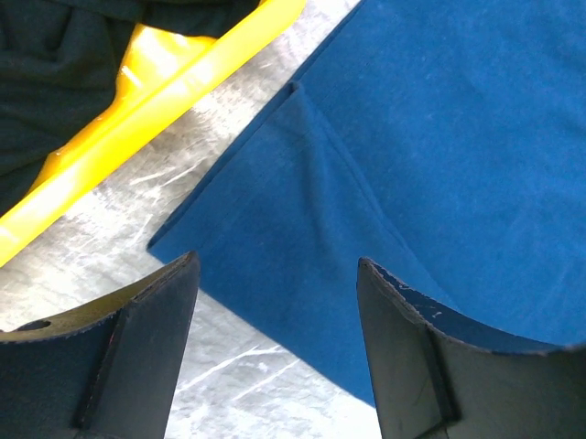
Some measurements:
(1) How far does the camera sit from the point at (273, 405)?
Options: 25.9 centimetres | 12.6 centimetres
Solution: 25.9 centimetres
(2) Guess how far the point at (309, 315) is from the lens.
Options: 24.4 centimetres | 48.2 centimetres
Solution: 24.4 centimetres
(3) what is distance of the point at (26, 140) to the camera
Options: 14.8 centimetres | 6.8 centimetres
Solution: 14.8 centimetres
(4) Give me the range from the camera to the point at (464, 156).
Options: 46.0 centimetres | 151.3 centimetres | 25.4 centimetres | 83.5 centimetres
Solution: 25.4 centimetres
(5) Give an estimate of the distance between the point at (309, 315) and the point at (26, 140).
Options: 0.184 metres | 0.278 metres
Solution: 0.184 metres
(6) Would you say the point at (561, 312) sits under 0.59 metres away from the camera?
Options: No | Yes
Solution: Yes
